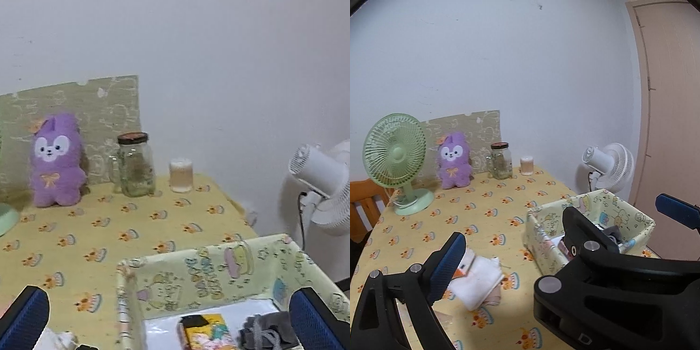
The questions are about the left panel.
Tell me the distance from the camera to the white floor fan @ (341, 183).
0.704m
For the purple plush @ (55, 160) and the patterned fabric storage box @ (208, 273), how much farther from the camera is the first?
0.327m
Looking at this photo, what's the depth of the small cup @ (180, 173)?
0.684m
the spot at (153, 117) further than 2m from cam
no
